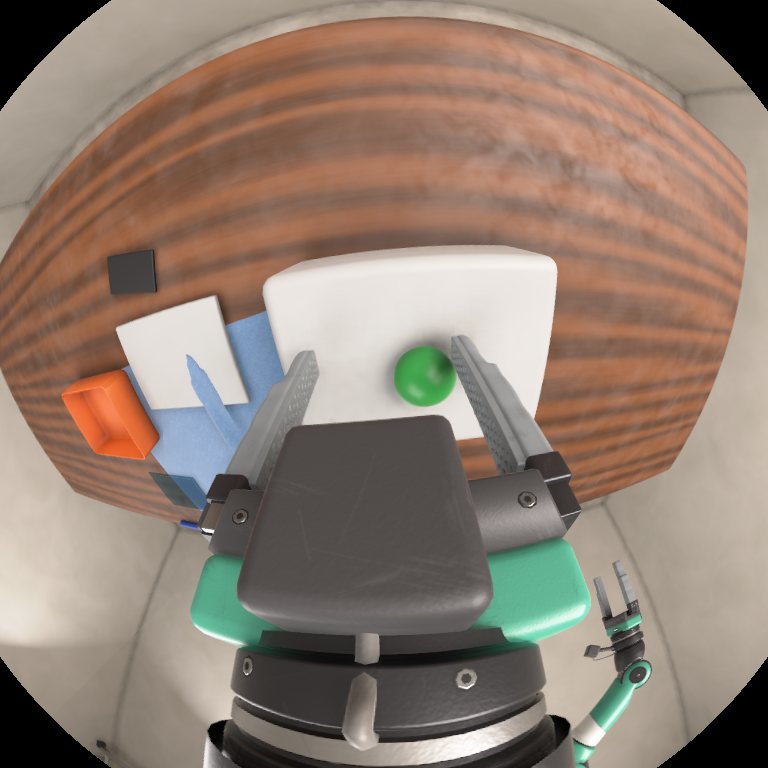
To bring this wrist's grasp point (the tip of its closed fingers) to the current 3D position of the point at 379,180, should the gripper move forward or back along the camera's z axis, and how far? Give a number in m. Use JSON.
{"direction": "forward", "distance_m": 0.030}

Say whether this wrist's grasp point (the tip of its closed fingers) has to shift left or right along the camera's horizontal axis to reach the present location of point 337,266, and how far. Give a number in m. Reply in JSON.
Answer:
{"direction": "left", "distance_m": 0.028}

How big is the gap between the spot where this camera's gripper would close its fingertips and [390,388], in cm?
3.7

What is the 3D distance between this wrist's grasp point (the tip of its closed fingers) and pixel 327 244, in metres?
0.131

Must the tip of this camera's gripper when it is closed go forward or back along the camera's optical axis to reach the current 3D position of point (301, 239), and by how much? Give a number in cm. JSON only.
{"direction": "forward", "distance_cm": 5.6}

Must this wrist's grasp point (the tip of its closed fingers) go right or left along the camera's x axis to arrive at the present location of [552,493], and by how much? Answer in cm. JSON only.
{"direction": "right", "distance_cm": 4.7}

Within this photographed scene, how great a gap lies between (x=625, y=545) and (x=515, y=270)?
2.654m

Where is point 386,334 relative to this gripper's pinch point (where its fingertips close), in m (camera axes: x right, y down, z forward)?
(0.002, -0.014, 0.010)

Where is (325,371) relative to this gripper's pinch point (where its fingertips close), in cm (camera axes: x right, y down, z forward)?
(-4.0, 0.9, 2.3)

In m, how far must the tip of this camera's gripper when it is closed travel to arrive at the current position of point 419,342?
0.028

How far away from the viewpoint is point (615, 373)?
297 millimetres

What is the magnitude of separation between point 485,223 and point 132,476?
0.745 meters

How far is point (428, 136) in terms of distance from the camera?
0.574 feet

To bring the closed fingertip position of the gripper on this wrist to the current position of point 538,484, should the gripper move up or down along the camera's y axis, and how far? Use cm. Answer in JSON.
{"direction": "down", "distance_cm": 4.1}

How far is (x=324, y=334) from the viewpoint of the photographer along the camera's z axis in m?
0.177

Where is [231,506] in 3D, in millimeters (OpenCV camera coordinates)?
(-39, 31, 60)

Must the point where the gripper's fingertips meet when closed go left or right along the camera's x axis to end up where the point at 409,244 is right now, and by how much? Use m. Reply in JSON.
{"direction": "right", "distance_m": 0.023}

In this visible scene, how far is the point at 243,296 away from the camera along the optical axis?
0.814 ft

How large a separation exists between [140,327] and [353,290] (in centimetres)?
28.6

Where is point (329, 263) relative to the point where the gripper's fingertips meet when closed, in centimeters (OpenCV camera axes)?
(-3.5, -6.1, 0.3)
